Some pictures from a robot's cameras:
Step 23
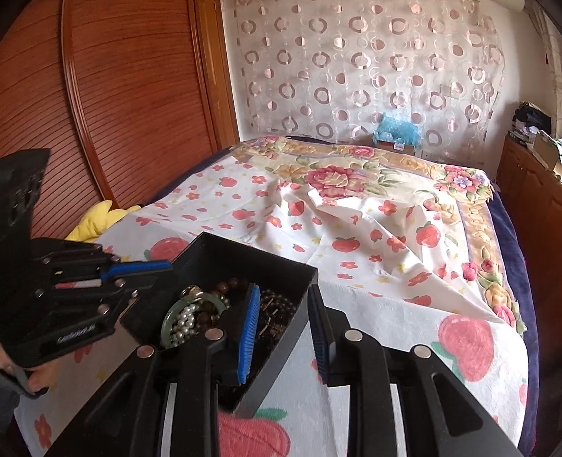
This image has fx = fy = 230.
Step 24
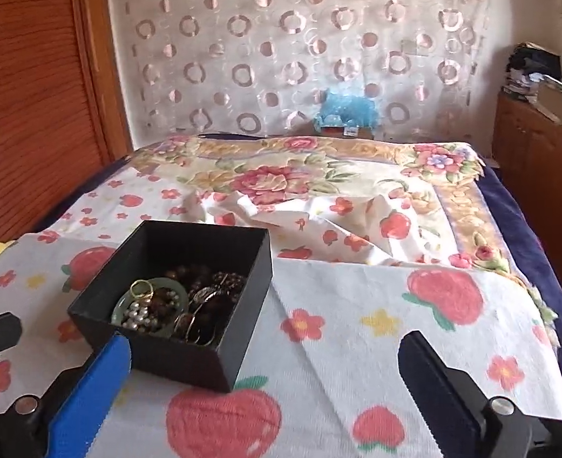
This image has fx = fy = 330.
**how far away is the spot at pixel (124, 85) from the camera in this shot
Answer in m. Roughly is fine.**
Around 2.01 m.

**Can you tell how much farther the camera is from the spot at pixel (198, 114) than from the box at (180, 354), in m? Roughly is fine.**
Around 1.89 m.

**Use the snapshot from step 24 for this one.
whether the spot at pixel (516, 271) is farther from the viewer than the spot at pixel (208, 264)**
Yes.

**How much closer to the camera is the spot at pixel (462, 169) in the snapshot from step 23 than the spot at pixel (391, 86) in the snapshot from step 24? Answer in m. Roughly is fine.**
0.92 m.

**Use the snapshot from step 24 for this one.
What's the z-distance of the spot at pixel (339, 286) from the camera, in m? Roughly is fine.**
Around 0.30 m.

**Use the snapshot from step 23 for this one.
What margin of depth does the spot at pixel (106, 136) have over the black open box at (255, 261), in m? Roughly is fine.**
Around 0.44 m.

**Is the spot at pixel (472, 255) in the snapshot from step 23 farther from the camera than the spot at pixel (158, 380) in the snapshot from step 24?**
Yes.

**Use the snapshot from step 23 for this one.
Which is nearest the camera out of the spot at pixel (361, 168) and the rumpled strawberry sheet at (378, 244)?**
The rumpled strawberry sheet at (378, 244).

